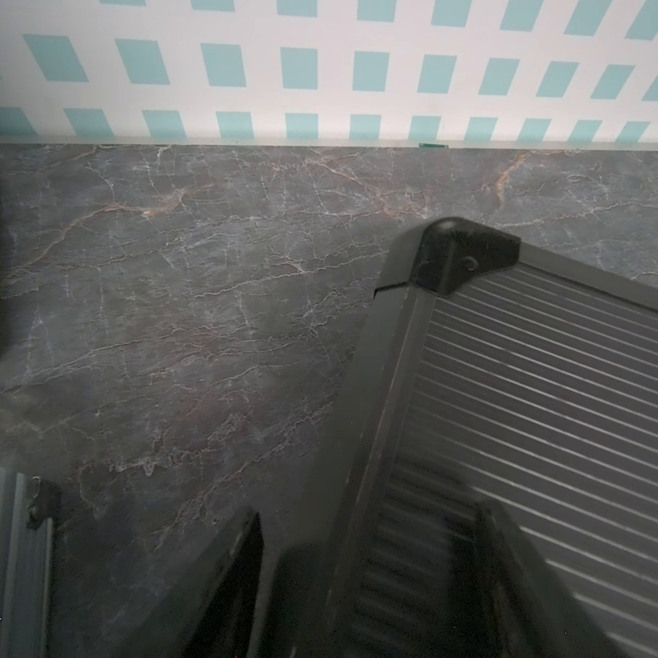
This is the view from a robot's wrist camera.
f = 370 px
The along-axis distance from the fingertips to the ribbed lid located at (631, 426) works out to 3.4 cm.
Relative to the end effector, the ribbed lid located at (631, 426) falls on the right.
